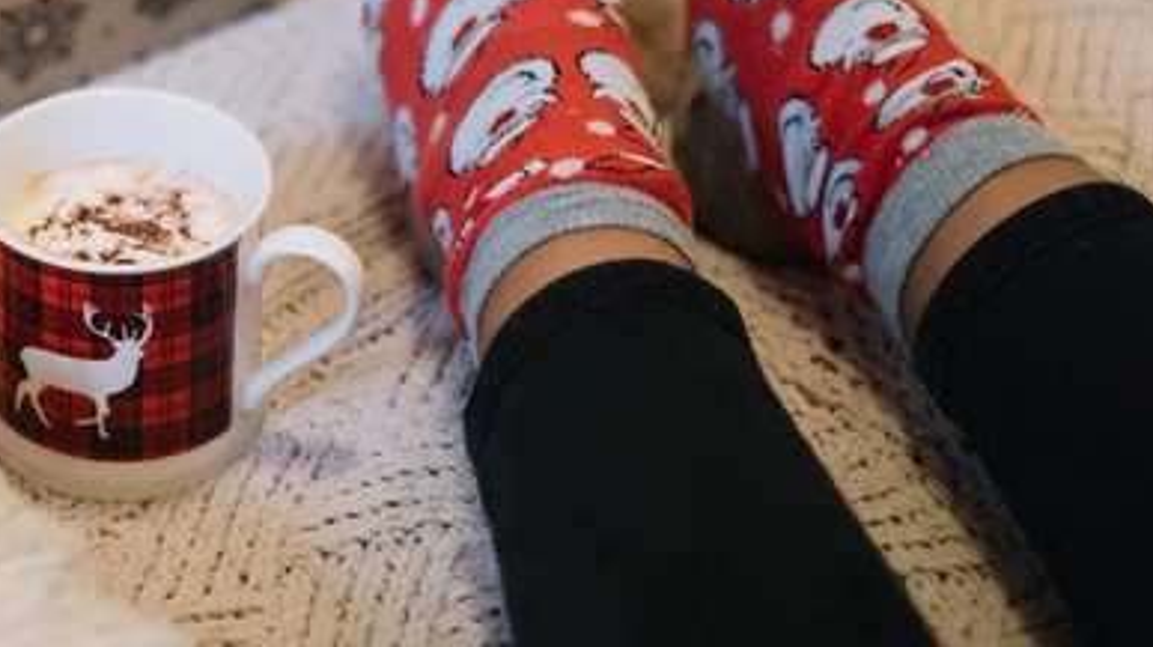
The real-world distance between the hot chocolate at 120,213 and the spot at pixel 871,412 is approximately 241 millimetres.
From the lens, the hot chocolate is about 844 millimetres away.
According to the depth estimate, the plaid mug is 810 millimetres from the camera.
